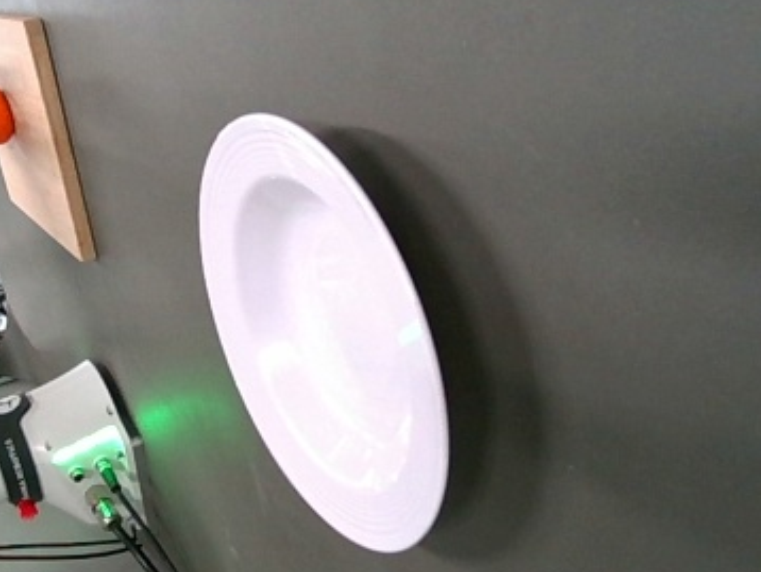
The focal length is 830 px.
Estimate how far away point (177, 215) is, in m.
0.590
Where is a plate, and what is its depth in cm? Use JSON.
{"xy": [322, 360], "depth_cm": 43.9}
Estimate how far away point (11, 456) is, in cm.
90.5
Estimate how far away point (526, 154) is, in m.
0.278
